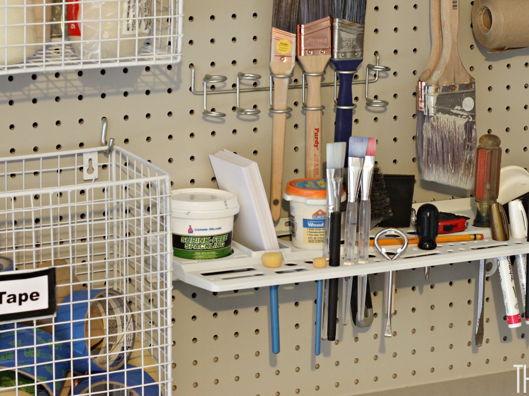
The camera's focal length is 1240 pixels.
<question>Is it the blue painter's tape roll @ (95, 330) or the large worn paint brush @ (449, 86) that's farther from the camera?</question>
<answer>large worn paint brush</answer>
